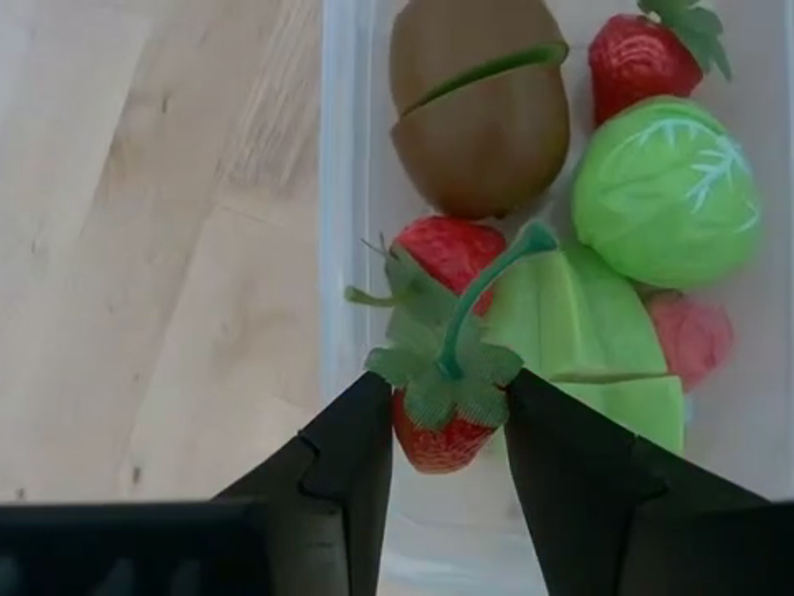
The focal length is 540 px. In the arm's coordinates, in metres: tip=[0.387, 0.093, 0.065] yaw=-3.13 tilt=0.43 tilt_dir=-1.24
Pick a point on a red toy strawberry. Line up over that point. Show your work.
Red toy strawberry: at (655, 48)
Going straight down, the gripper lands at: (454, 396)
Error right in the picture ≈ 0.053 m
Error up in the picture ≈ 0.088 m
Picture right, in the arm's axes = (cos(yaw), sin(yaw)) = (cos(-3.13), sin(-3.13)) = (-1.000, -0.012)
Picture up, in the arm's axes = (-sin(yaw), cos(yaw)) = (0.012, -1.000)
Move = error right × picture right + error up × picture up = 0.053 × (-1.000, -0.012) + 0.088 × (0.012, -1.000) = (-0.052, -0.089) m
Target = tip + move = (0.387, 0.093) + (-0.052, -0.089) = (0.335, 0.004) m
Length of the move = √((-0.052)² + (-0.089)²) = 0.103 m
Lined up before moving (within 0.02 m)? 0.103 ≥ 0.02, so no
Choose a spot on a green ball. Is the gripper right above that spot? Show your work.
Green ball: at (667, 204)
Going straight down, the gripper lands at: (454, 396)
Error right in the picture ≈ 0.050 m
Error up in the picture ≈ 0.043 m
Picture right, in the arm's axes = (cos(yaw), sin(yaw)) = (cos(-3.13), sin(-3.13)) = (-1.000, -0.012)
Picture up, in the arm's axes = (-sin(yaw), cos(yaw)) = (0.012, -1.000)
Move = error right × picture right + error up × picture up = 0.050 × (-1.000, -0.012) + 0.043 × (0.012, -1.000) = (-0.049, -0.044) m
Target = tip + move = (0.387, 0.093) + (-0.049, -0.044) = (0.338, 0.049) m
Length of the move = √((-0.049)² + (-0.044)²) = 0.066 m
Lined up (within 0.02 m)? 0.066 ≥ 0.02, so no
